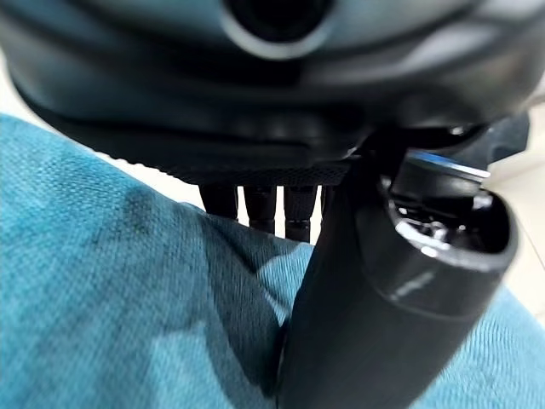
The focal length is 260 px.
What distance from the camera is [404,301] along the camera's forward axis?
0.190 feet

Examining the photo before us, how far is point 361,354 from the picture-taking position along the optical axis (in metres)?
0.07

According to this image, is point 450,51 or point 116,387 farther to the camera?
point 116,387

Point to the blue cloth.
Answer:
(102, 315)

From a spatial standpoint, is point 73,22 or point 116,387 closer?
point 73,22

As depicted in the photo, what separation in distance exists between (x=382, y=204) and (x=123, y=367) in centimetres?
9.2

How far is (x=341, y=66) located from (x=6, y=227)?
4.42 inches

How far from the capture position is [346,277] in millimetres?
67

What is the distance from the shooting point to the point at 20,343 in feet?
0.24

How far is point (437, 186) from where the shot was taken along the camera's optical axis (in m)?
0.06

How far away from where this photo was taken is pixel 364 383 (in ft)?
0.24

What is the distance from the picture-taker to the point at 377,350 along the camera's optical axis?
6.6 cm

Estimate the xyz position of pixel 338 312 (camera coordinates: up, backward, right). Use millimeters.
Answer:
(-26, -70, 14)

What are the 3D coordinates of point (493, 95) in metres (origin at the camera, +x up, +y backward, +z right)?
(0.023, -0.050, 0.041)

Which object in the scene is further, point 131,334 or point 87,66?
point 131,334

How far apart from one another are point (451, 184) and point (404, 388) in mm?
57

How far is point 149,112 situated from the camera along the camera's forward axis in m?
0.05

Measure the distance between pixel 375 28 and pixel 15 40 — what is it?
62 millimetres
